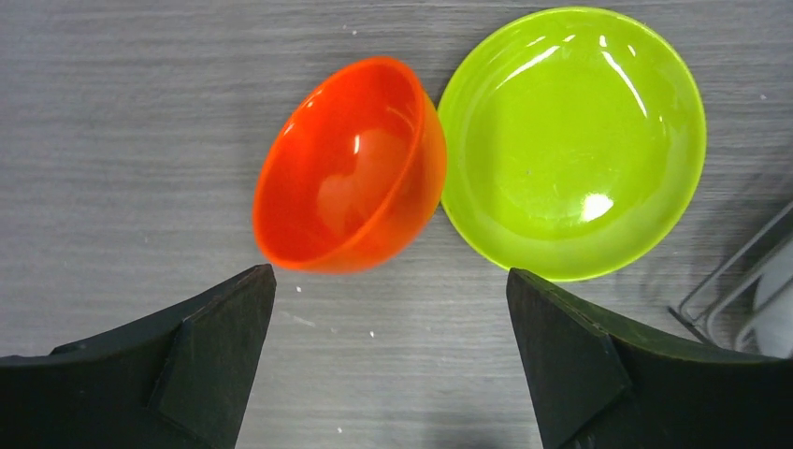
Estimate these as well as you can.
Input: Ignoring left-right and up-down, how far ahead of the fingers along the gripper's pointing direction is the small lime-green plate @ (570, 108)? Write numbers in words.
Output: twelve centimetres
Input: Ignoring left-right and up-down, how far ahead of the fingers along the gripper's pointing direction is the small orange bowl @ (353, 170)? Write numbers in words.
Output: eight centimetres
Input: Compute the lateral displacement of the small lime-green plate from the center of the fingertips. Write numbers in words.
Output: right eleven centimetres
